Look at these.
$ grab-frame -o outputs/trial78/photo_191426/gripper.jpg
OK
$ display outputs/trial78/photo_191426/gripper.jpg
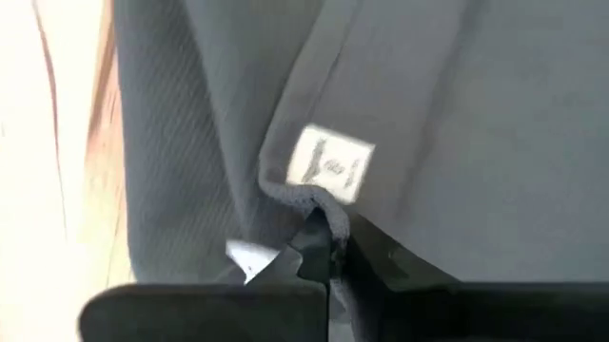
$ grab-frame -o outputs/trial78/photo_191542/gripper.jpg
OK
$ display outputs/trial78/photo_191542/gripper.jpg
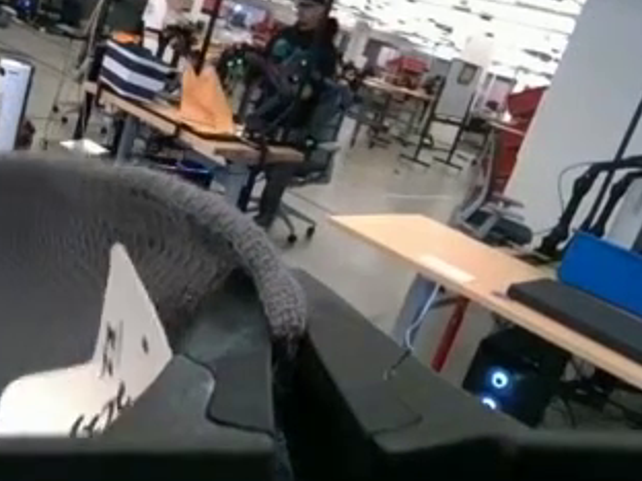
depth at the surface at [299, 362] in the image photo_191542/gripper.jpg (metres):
0.08
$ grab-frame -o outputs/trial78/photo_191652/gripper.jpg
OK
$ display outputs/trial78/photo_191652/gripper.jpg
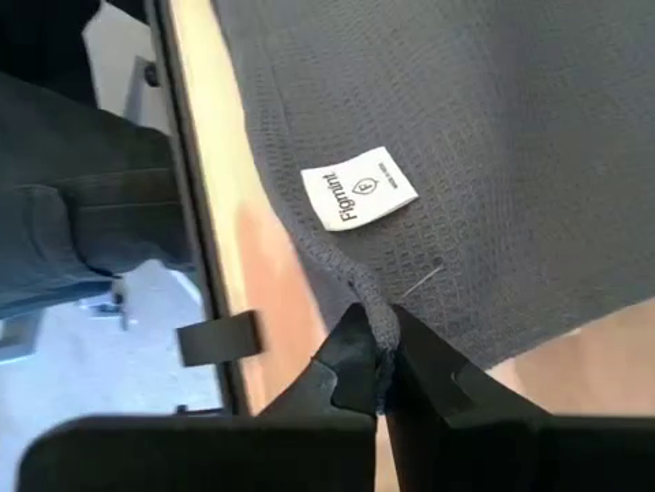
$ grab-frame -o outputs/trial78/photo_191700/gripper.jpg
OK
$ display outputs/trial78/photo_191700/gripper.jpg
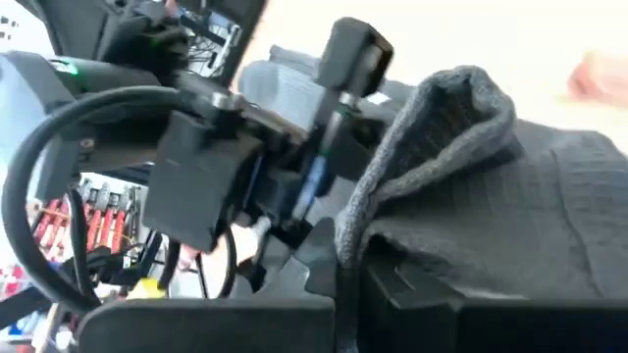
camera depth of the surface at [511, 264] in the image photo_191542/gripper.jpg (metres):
2.92
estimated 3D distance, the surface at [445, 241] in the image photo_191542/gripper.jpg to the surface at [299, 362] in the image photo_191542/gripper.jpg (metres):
2.86
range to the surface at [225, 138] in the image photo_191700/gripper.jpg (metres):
0.13
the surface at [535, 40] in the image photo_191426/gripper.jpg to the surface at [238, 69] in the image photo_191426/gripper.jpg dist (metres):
0.12
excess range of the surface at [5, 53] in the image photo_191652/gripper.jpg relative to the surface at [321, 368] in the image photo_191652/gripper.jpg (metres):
0.49
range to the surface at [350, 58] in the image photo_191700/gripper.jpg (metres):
0.15
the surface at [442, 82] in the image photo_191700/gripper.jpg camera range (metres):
0.09
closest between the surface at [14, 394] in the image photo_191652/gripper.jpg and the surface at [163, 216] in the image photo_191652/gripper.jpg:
surface at [163, 216] in the image photo_191652/gripper.jpg
